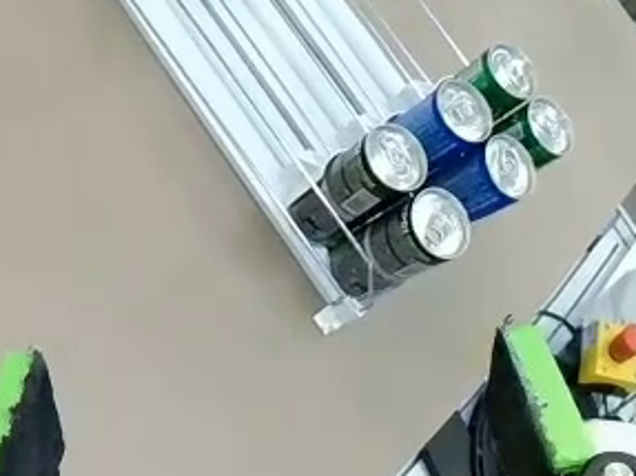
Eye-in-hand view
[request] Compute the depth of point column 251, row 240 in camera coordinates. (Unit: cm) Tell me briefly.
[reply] Point column 251, row 240 sits about 62.3 centimeters away.
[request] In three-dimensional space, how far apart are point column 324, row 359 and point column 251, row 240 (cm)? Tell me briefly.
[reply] Roughly 11.0 centimeters.
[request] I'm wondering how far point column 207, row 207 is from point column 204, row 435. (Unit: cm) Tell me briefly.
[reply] Roughly 17.4 centimeters.
